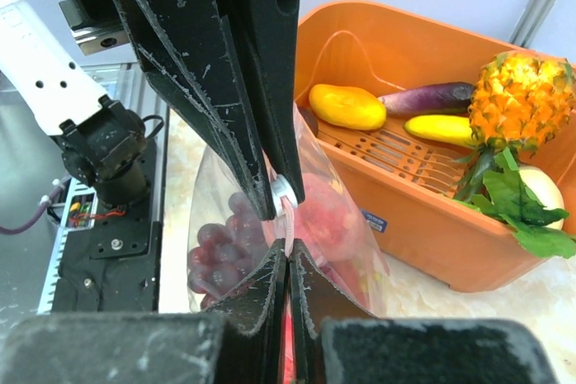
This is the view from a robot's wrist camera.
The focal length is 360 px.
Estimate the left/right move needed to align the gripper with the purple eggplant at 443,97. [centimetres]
20.1 centimetres right
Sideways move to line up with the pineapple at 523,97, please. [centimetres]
22.9 centimetres right
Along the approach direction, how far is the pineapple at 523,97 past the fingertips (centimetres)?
22.3 centimetres
